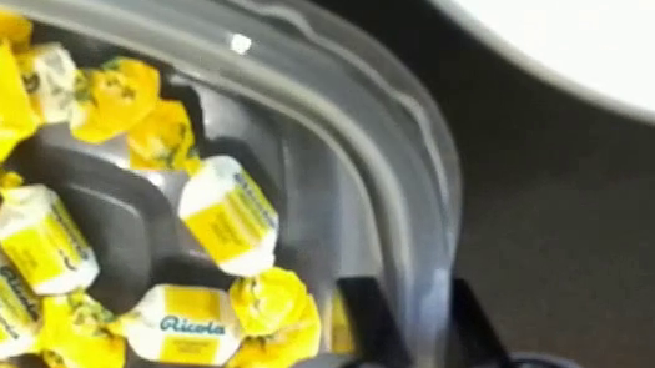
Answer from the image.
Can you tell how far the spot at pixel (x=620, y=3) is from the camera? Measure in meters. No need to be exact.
~0.14 m
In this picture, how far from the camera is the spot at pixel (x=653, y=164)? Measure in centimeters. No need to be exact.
~21 cm
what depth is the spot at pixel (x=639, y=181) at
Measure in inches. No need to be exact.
~8 in
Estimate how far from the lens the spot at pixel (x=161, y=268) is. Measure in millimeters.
~209 mm
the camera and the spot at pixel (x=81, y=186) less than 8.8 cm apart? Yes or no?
No
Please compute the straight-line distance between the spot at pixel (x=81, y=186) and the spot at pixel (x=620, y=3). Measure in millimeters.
~119 mm
